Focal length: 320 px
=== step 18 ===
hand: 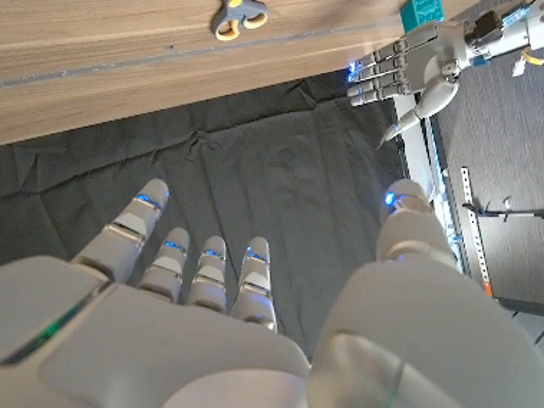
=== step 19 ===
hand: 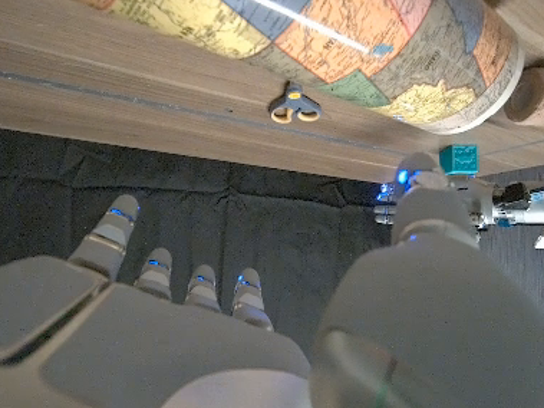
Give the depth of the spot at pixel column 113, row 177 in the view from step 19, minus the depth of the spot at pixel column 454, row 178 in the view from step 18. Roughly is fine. -140 cm.
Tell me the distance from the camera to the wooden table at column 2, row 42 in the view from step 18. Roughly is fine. 33 cm.
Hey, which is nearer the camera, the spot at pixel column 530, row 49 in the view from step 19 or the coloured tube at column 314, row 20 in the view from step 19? The coloured tube at column 314, row 20 in the view from step 19.
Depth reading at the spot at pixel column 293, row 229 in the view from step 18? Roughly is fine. 106 cm.
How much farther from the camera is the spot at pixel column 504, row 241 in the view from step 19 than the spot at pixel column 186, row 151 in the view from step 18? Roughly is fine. 97 cm.
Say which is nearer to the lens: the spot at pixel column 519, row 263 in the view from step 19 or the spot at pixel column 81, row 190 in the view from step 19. The spot at pixel column 81, row 190 in the view from step 19.
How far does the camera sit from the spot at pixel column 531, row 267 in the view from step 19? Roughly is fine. 170 cm.
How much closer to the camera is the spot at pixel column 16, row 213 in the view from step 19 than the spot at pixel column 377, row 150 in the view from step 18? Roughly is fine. 50 cm.
